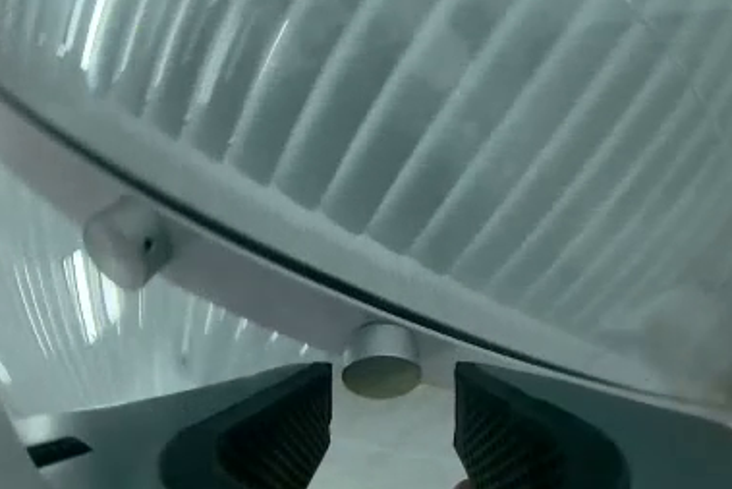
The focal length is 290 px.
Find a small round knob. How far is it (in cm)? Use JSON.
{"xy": [383, 364], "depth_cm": 9.5}
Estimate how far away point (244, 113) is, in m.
0.082
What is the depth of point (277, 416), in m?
0.065
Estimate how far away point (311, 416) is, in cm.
8.3
